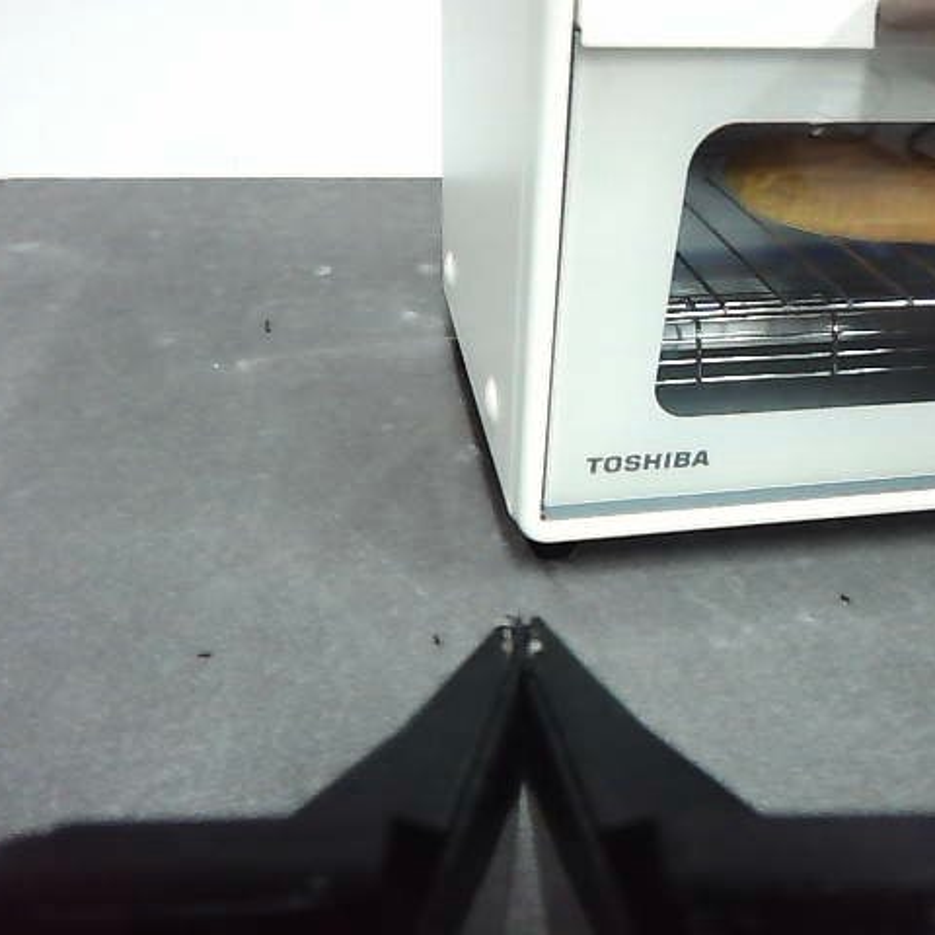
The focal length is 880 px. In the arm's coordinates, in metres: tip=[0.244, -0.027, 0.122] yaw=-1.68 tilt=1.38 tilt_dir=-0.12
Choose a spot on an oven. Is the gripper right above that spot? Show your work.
Oven: at (598, 287)
Spot straight below the gripper: below the picture
Offset right in the picture ≈ 0.021 m
Offset up in the picture ≈ 0.142 m
Picture right, in the arm's axes = (cos(yaw), sin(yaw)) = (cos(-1.68), sin(-1.68)) = (-0.109, -0.994)
Picture up, in the arm's axes = (-sin(yaw), cos(yaw)) = (0.994, -0.109)
Move = offset right · picture right + offset up · picture up = 0.021 · (-0.109, -0.994) + 0.142 · (0.994, -0.109) = (0.139, -0.036) m
Target = tip + move = (0.244, -0.027) + (0.139, -0.036) = (0.383, -0.063) m
Distance to move = √(0.139² + (-0.036)²) = 0.144 m
Lined up (within 0.02 m)? 0.144 ≥ 0.02, so no
